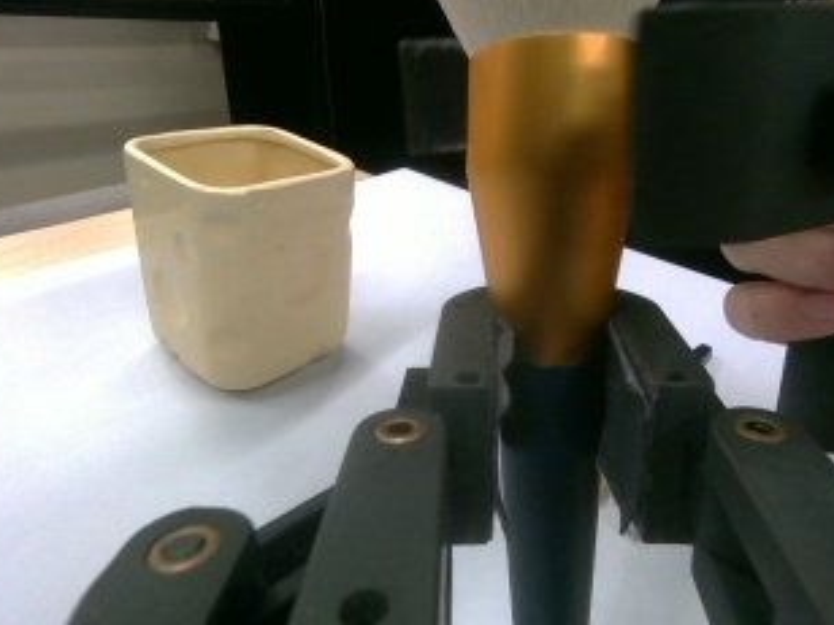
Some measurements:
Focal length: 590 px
### Using only one horizontal arrow key, which one, left or right, walks a crosshair from the cream square ceramic cup onto the gold ferrule?
Right.

### Someone ordered these by distance from the lens, farthest first: the cream square ceramic cup, then the gold ferrule. Is that wrong or correct?
Correct.

### Swiping on a touchscreen showing this image from the cream square ceramic cup straight over to the gold ferrule, would the swipe go right or left?
Right.

### Suppose someone insists the gold ferrule is not farther from the camera than the cream square ceramic cup. Are they wrong or right?
Right.

### If the photo is cropped starting at the upper edge, would the cream square ceramic cup be removed before the gold ferrule?
No.

